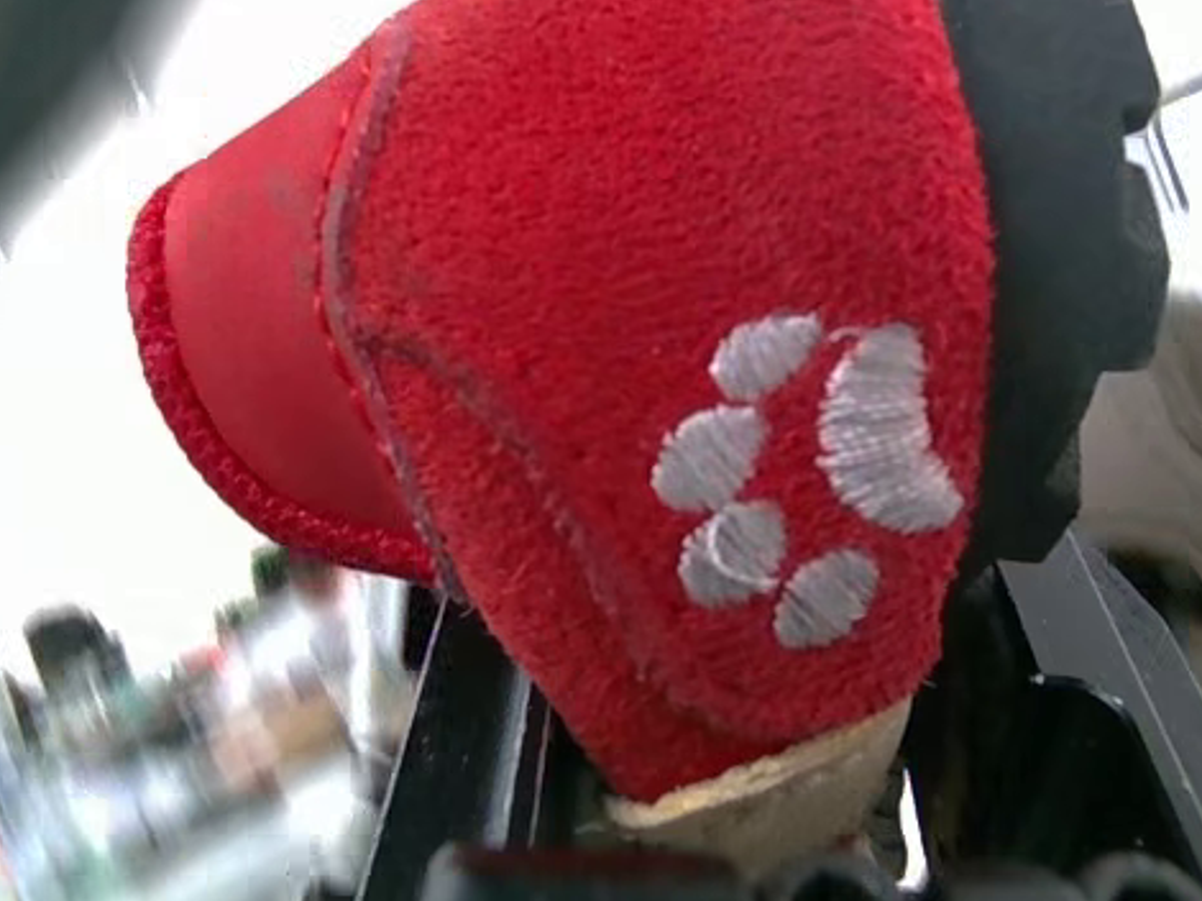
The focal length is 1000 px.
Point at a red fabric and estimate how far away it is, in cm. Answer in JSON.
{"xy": [673, 121], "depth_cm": 5.3}
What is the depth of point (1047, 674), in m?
0.062
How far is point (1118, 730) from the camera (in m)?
0.060
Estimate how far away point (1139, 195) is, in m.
0.057
